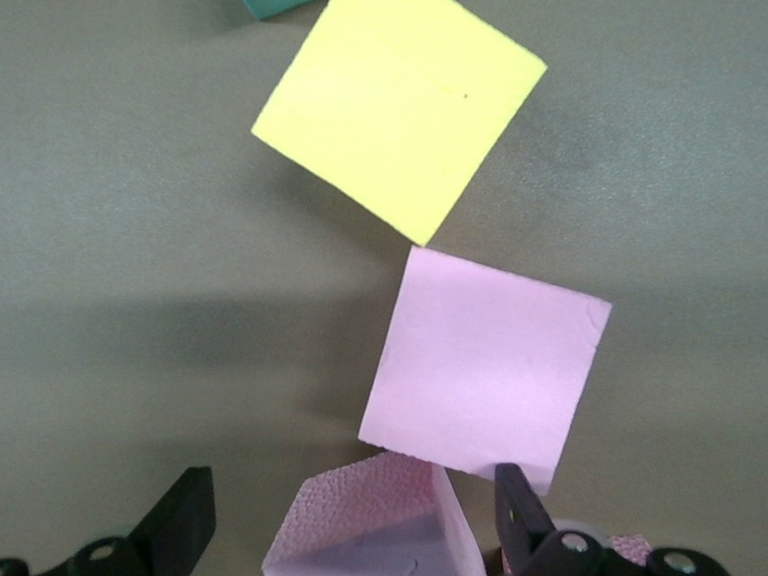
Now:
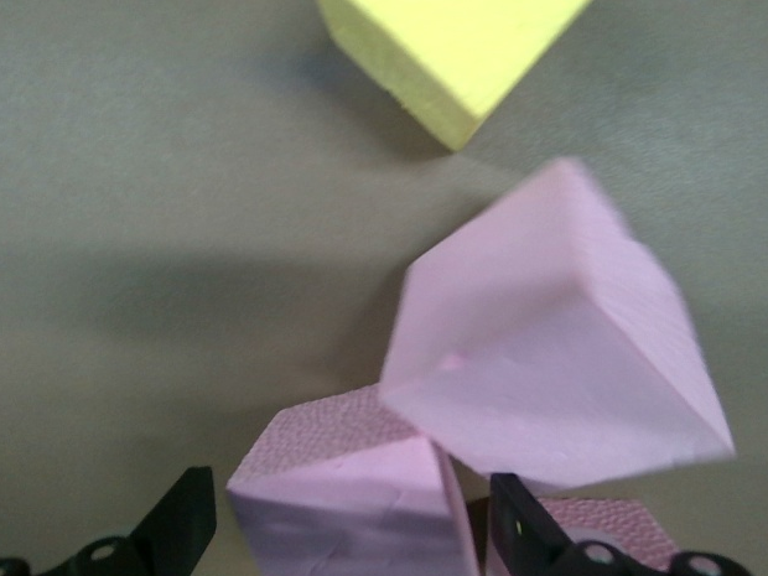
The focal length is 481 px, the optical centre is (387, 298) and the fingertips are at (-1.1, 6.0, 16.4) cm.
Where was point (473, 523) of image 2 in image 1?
[491, 572]
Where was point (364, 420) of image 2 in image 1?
[381, 492]
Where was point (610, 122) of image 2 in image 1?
[555, 198]
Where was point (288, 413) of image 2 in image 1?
[313, 483]
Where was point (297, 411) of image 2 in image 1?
[321, 481]
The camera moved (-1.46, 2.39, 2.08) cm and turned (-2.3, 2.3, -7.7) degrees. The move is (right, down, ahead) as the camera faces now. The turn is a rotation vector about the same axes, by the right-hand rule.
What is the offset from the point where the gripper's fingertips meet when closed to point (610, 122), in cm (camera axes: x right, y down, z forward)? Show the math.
Same point in image 1: (555, 198)
Lens distortion: small
Without the rotation = (555, 198) rotated by (2.3, -2.3, 7.7) degrees = (548, 201)
Parallax in y = 201 - 122 = 79 px
Pixels from centre = 201 - 298 = -97 px
Depth = (focal length * move down - pixels from centre * move ahead) / parallax = (481 * 2.39 - (-97) * 2.08) / 79 = (1149.59 - (-201.76)) / 79 = 1351.35 / 79 = 17.1 cm
Right of the camera = (x - centre x) * depth / focal length = (610 - 387) * 17.1 / 481 = 7.9 cm
Down from the camera = (y - centre y) * depth / focal length = (122 - 298) * 17.1 / 481 = -6.3 cm
Offset = (right, down, depth) - fingertips = (7.9, -6.3, 17.1) - (-1.1, 6.0, 16.4) = (9.0, -12.3, 0.7) cm
Would closing now pinch that exact spot? no
